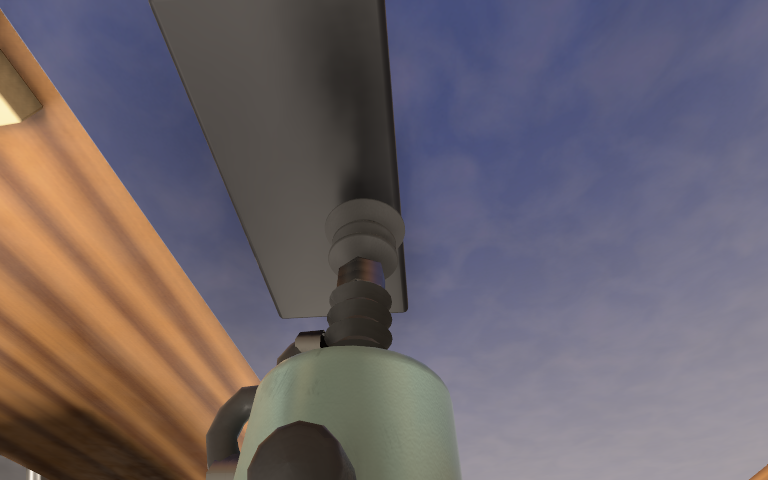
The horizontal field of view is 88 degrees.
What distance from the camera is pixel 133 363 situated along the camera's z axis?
0.436 meters

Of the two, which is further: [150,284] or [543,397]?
[543,397]

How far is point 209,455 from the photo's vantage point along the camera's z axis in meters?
0.077

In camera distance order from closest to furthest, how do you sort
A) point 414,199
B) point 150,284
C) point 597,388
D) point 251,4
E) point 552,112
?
point 251,4 → point 552,112 → point 414,199 → point 150,284 → point 597,388

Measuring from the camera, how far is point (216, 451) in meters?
0.077

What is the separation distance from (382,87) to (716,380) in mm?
524

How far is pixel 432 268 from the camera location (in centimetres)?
31.9

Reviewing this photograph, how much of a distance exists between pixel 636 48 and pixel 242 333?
1.196 feet

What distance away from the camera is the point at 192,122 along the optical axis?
238 mm

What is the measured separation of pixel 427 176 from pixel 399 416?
0.213 m

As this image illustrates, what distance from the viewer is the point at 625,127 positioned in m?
0.239

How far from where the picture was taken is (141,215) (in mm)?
302

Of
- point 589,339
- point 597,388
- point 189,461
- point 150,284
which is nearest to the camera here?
point 150,284

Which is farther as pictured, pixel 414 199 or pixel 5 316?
pixel 5 316

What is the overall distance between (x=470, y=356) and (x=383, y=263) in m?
0.320

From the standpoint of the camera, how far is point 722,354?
1.305 ft

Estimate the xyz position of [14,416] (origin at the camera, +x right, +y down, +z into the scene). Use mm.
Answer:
(-478, 228, 519)

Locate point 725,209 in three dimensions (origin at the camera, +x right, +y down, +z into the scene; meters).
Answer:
(0.238, -0.021, 0.279)

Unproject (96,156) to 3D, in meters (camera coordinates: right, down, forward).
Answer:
(-0.192, -0.056, 0.269)

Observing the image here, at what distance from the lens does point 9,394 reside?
1.579ft

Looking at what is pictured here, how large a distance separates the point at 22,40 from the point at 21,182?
11.8cm

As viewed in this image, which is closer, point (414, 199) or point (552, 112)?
point (552, 112)

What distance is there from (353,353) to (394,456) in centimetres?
1.8
